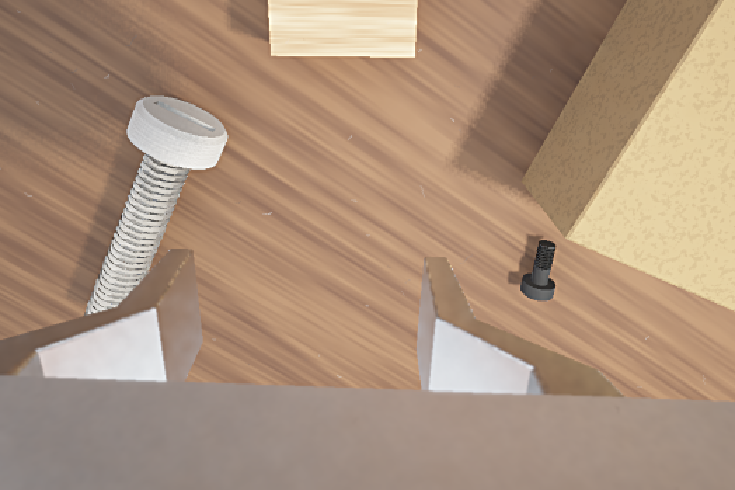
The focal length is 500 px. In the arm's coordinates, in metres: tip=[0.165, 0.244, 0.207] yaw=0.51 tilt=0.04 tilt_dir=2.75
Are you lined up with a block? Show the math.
Block: at (342, 6)
Going straight down, the gripper lands at: (348, 135)
Offset right in the picture: about -0.002 m
Offset up in the picture: about 0.056 m
Picture right, in the arm's axes = (cos(yaw), sin(yaw)) = (cos(0.51), sin(0.51)) = (0.873, 0.488)
Picture up, in the arm's axes = (-sin(yaw), cos(yaw)) = (-0.488, 0.873)
Move = offset right * picture right + offset up * picture up = -0.002 * (0.873, 0.488) + 0.056 * (-0.488, 0.873) = (-0.029, 0.048) m
Goal = tip + move = (0.165, 0.244) + (-0.029, 0.048) = (0.136, 0.292) m
Length of the move = sqrt((-0.029)^2 + 0.048^2) = 0.056 m
Lined up (within 0.02 m)? 0.056 >= 0.02, so no
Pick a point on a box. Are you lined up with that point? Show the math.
Box: at (669, 106)
Going straight down, the gripper lands at: (348, 135)
Offset right in the picture: about 0.104 m
Offset up in the picture: about 0.030 m
Picture right, in the arm's axes = (cos(yaw), sin(yaw)) = (cos(0.51), sin(0.51)) = (0.873, 0.488)
Picture up, in the arm's axes = (-sin(yaw), cos(yaw)) = (-0.488, 0.873)
Move = offset right * picture right + offset up * picture up = 0.104 * (0.873, 0.488) + 0.030 * (-0.488, 0.873) = (0.076, 0.077) m
Goal = tip + move = (0.165, 0.244) + (0.076, 0.077) = (0.241, 0.321) m
Length of the move = sqrt(0.076^2 + 0.077^2) = 0.108 m
Lined up (within 0.02 m)? 0.108 >= 0.02, so no
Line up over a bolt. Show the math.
Bolt: at (154, 188)
Going straight down, the gripper lands at: (348, 135)
Offset right in the picture: about -0.079 m
Offset up in the picture: about -0.019 m
Picture right, in the arm's axes = (cos(yaw), sin(yaw)) = (cos(0.51), sin(0.51)) = (0.873, 0.488)
Picture up, in the arm's axes = (-sin(yaw), cos(yaw)) = (-0.488, 0.873)
Move = offset right * picture right + offset up * picture up = -0.079 * (0.873, 0.488) + (-0.019) * (-0.488, 0.873) = (-0.060, -0.055) m
Goal = tip + move = (0.165, 0.244) + (-0.060, -0.055) = (0.105, 0.189) m
Length of the move = sqrt((-0.060)^2 + (-0.055)^2) = 0.081 m
Lined up to begin with (within 0.02 m)? 0.081 >= 0.02, so no
